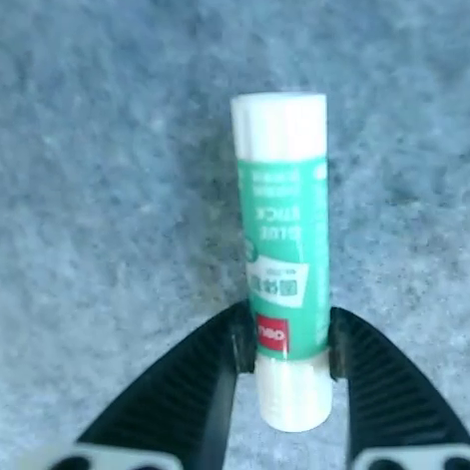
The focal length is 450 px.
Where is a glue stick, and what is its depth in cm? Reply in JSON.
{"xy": [279, 126], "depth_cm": 9.2}
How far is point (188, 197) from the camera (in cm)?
12.5
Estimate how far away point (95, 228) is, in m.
0.13
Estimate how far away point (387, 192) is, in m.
0.12
